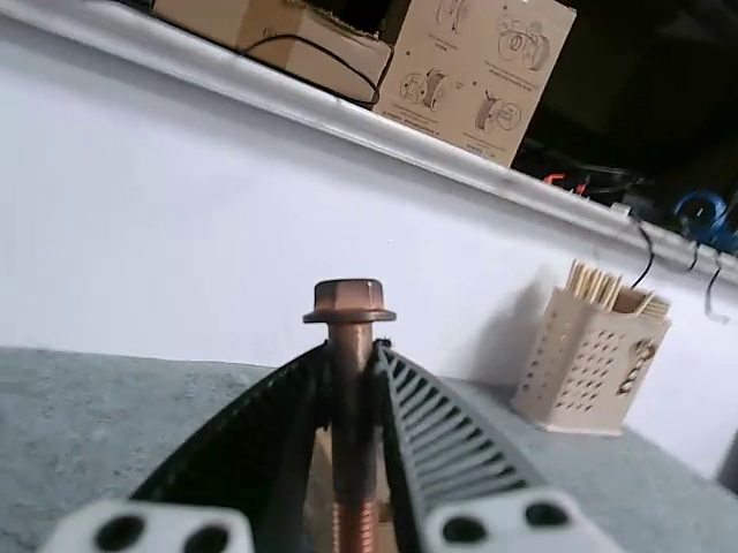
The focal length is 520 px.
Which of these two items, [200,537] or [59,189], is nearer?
[200,537]

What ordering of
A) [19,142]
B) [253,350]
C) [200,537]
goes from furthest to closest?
[253,350]
[19,142]
[200,537]

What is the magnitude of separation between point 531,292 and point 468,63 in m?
0.29

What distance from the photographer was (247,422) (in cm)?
9.8

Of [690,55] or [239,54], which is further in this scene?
[690,55]

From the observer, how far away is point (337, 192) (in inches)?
20.21

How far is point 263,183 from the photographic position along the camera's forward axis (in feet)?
1.57

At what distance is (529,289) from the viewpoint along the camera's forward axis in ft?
2.16

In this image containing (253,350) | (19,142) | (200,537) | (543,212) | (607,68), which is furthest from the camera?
(607,68)

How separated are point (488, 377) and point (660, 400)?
30.8 cm

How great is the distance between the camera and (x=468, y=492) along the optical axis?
0.08m

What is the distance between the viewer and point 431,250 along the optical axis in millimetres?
582

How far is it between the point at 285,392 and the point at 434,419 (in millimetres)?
33

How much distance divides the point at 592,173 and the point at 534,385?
10.81 inches

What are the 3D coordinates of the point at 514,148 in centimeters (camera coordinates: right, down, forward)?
(16.3, -14.3, 58.3)

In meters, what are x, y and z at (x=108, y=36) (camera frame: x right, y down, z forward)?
(-0.190, -0.175, 0.380)

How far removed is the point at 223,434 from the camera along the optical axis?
9.3 cm

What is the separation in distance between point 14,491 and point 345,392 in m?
0.27

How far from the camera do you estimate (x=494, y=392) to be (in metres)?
0.66

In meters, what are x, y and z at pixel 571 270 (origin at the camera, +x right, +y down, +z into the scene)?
(0.238, -0.007, 0.613)

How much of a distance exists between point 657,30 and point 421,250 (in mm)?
575

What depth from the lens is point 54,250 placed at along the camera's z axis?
42.2 centimetres

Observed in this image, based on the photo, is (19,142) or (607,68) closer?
(19,142)
